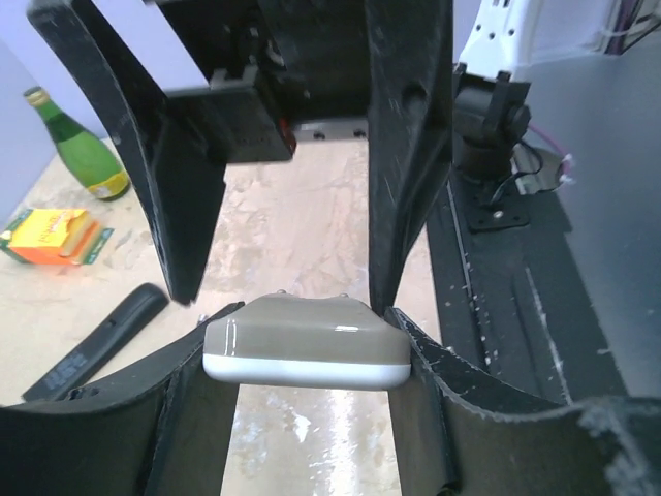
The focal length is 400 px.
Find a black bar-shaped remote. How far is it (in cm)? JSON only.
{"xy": [148, 300], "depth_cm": 48.9}
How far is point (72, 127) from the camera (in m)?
0.586
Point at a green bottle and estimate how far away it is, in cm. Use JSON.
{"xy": [88, 159], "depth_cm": 60.7}
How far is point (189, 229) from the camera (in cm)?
17.6
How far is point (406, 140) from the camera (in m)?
0.128
